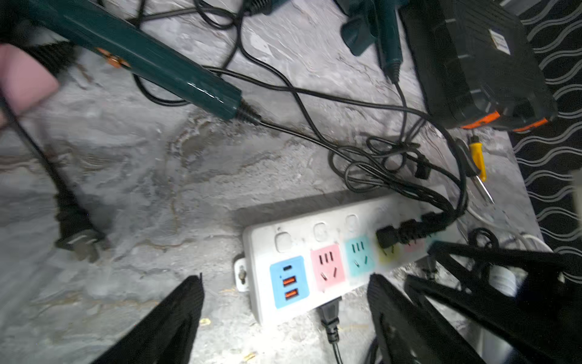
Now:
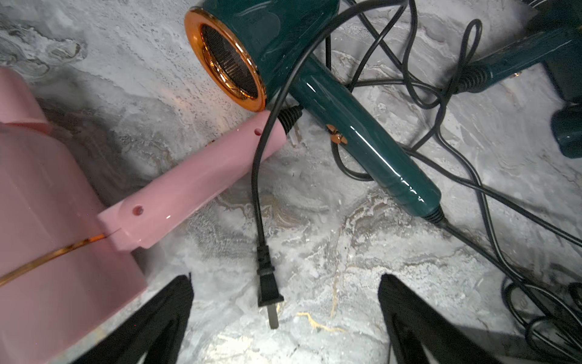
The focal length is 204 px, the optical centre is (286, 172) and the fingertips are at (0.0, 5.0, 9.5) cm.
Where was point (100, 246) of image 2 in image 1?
out of view
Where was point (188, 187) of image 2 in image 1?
out of view
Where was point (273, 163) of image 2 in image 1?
[59, 110]
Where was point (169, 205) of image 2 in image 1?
out of view
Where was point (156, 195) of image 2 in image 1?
out of view
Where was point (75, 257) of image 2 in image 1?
out of view
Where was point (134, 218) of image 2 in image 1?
out of view
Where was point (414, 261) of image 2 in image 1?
[250, 161]
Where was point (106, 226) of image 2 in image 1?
out of view
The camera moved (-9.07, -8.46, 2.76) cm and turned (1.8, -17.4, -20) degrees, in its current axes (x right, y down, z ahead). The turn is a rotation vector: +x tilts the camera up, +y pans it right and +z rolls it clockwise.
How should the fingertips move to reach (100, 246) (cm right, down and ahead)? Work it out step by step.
Same point in image 1: out of view, so can't triangulate
Depth ≈ 11.3 cm
Right of the camera ≈ -10.3 cm
Down from the camera ≈ 3.9 cm
From the fingertips = (right, down, depth) - fingertips = (-10.3, 3.9, 11.3) - (0.0, 5.0, 9.5) = (-10.3, -1.1, 1.8) cm
Between the fingers? no
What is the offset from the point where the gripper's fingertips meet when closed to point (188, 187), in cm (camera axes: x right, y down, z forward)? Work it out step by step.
Same point in image 1: out of view, so can't triangulate
Depth ≈ 13.8 cm
Right of the camera = (x - centre x) · depth / focal length = (188 - 286) · 13.8 / 204 = -6.6 cm
Down from the camera = (y - centre y) · depth / focal length = (187 - 172) · 13.8 / 204 = 1.0 cm
From the fingertips = (right, down, depth) - fingertips = (-6.6, 1.0, 13.8) - (0.0, 5.0, 9.5) = (-6.6, -4.0, 4.3) cm
Between the fingers? no
